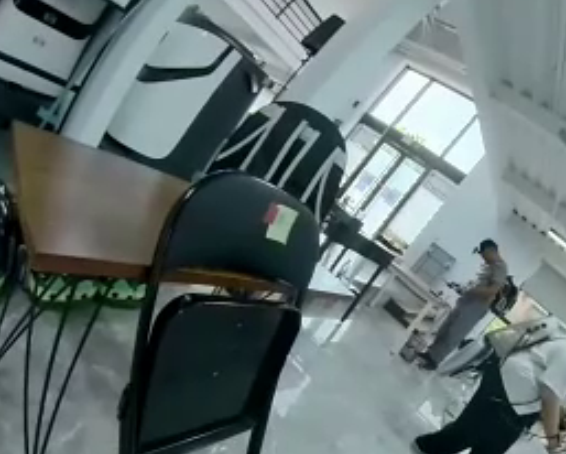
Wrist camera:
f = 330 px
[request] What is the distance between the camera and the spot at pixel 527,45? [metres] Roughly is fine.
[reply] 2.3 metres
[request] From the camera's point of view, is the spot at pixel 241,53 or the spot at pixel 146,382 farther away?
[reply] the spot at pixel 241,53
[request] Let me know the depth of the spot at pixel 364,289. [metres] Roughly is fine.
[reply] 3.2 metres
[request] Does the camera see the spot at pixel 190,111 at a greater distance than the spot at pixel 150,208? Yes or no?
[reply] yes
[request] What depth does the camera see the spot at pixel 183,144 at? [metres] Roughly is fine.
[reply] 2.3 metres
